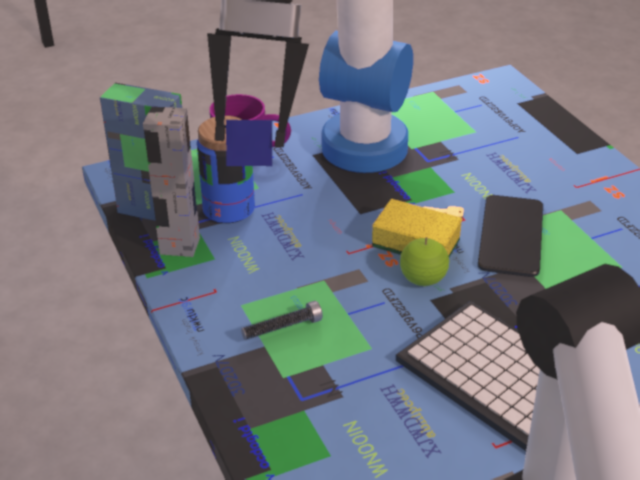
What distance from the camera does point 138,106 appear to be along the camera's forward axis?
1.250 metres

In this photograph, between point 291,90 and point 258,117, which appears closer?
point 291,90

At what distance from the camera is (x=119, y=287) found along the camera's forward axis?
2.543 meters

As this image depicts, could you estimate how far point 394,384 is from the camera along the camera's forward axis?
44.07 inches

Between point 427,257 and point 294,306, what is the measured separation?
170mm

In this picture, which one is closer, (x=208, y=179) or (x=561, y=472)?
(x=561, y=472)

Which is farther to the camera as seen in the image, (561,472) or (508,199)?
(508,199)

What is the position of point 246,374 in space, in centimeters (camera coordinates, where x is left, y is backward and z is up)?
(8.2, -113.3, -15.0)

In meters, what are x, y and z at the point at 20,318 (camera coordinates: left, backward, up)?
(0.723, -2.455, -0.189)

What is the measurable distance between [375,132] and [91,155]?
1.758 m

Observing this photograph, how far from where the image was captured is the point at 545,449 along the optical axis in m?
0.723

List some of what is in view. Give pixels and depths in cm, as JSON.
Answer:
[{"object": "box", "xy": [172, 180], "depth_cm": 122.6}, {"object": "phone", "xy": [511, 236], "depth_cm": 131.4}]

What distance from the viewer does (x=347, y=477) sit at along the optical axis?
1019 mm

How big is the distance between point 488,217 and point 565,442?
65.9 cm

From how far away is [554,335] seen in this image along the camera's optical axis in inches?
25.57

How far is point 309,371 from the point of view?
1136 mm

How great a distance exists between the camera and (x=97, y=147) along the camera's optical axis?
3052mm

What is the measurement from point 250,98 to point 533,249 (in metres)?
0.464
